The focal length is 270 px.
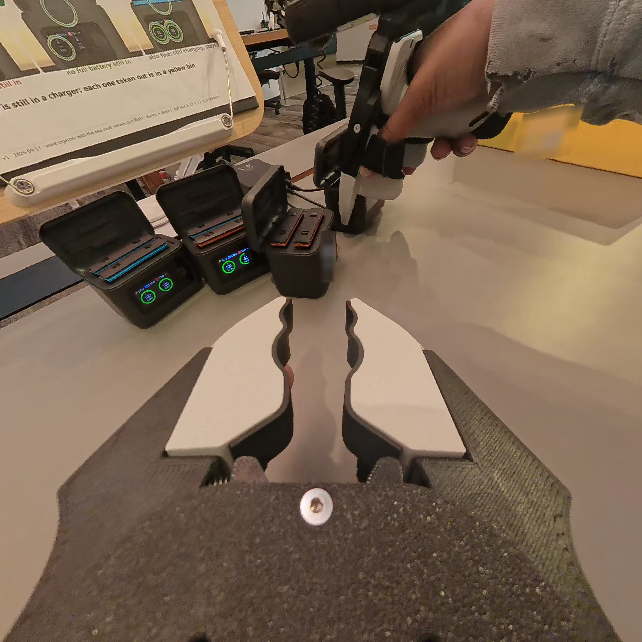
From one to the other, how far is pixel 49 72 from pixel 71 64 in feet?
0.061

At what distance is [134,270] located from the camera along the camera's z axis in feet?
0.721

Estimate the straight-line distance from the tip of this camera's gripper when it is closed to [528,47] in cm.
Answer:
20.1

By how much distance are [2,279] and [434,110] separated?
0.503m

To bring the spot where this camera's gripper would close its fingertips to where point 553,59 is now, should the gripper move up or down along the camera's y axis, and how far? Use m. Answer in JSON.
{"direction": "up", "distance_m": 0.146}

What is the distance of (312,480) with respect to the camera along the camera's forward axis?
0.151 metres

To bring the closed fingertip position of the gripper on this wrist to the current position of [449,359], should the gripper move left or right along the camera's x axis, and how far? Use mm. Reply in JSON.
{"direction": "right", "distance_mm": 93}

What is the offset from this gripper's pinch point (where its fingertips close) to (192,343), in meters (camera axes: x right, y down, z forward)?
(-0.108, 0.029, 0.085)

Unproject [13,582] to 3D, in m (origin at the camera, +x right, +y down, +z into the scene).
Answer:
(-0.154, 0.131, 0.135)

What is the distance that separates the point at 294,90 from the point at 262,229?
5.810m

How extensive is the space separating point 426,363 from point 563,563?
51 millimetres

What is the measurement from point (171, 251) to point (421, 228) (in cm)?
25.9

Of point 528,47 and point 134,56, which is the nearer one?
point 528,47

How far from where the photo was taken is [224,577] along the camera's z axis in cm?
4.1

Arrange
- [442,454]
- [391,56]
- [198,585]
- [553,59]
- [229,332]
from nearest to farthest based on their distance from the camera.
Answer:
[198,585] < [442,454] < [229,332] < [553,59] < [391,56]

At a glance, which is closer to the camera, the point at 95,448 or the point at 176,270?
the point at 95,448

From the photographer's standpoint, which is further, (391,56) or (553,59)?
(391,56)

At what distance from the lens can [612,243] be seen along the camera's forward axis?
254mm

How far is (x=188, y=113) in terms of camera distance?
0.281m

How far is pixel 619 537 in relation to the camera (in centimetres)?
12.2

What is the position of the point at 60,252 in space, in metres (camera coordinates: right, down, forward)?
(-0.209, -0.055, 0.216)

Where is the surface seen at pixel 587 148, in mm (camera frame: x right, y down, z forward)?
(340, -219, 343)

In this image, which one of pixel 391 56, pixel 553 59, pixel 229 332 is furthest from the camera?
pixel 391 56

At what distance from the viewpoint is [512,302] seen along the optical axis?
0.221m

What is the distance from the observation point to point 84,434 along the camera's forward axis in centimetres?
18.4

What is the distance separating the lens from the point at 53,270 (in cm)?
33.1

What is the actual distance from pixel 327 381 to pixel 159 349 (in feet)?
0.480
